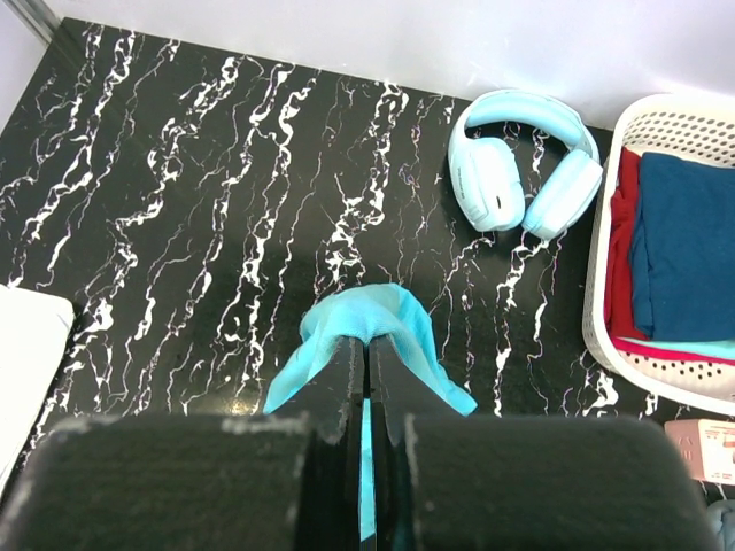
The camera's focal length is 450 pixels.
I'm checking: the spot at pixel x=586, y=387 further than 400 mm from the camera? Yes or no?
Yes.
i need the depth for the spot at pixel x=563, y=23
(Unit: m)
Estimated at 0.478 m.
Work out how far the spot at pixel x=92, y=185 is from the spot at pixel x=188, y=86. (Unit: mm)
Just about 190 mm.
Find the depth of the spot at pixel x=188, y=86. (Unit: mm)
The spot at pixel x=188, y=86 sits about 631 mm away.
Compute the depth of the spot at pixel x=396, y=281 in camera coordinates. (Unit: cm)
The depth is 55.4 cm.
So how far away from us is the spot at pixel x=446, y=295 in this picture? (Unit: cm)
Maybe 55.0 cm.
